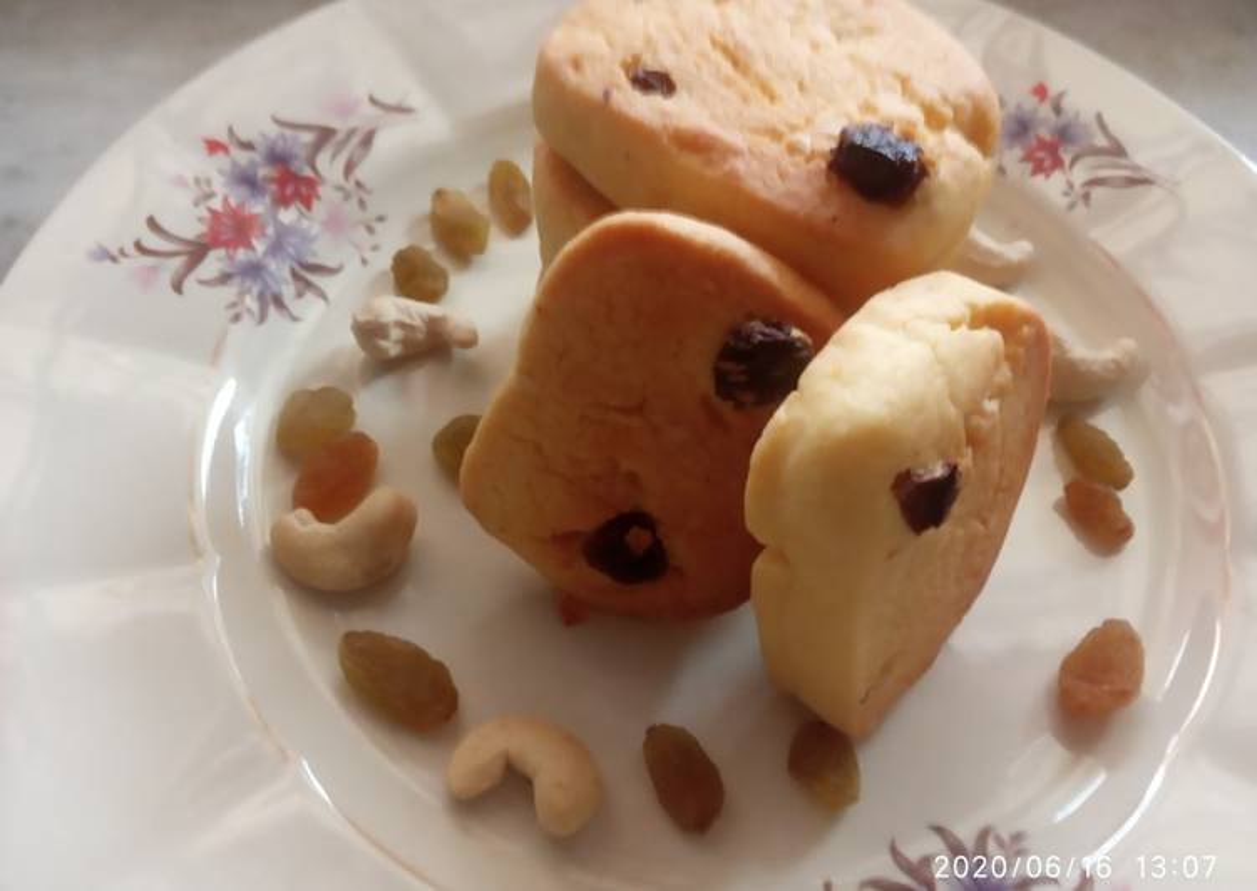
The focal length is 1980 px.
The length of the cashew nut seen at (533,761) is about 0.8 inches.
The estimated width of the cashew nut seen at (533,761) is 0.5 inches.
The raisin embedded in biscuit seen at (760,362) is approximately 0.4 inches in width.
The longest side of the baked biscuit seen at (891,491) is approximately 2.3 inches.
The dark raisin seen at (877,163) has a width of 0.4 inches.
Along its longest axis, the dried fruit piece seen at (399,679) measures 0.8 inches.
